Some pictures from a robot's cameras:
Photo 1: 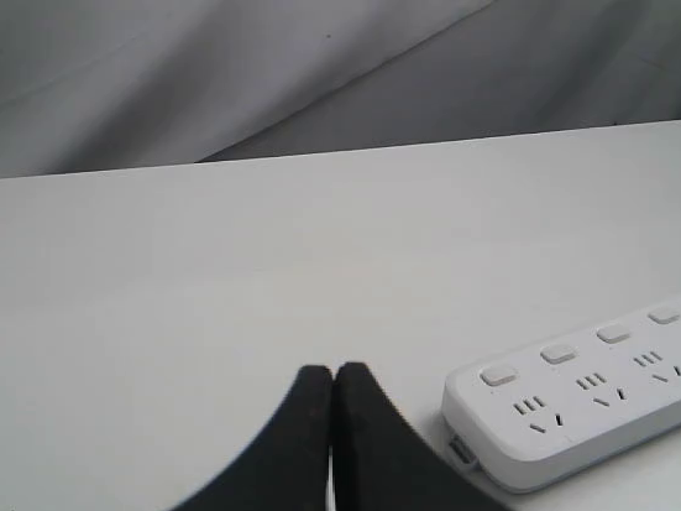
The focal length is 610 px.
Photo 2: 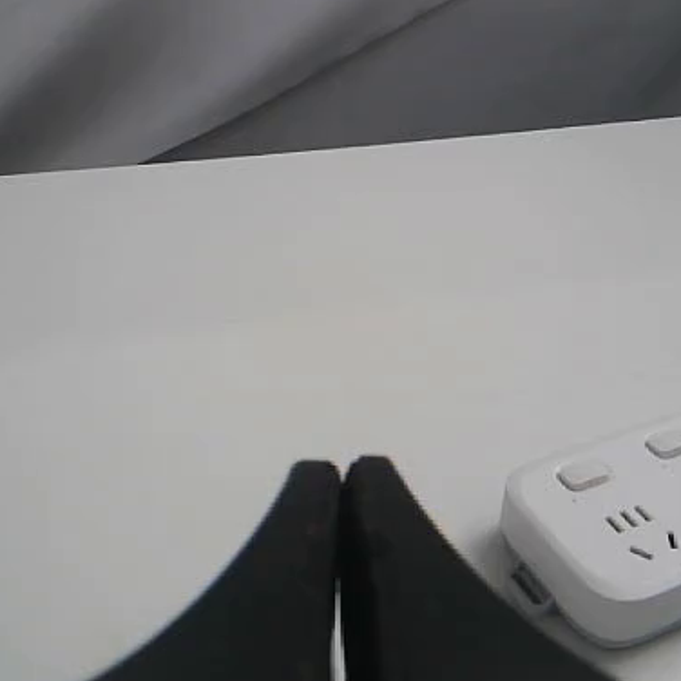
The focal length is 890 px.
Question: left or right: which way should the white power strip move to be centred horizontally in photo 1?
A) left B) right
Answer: A

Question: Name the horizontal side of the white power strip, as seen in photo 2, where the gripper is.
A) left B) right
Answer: A

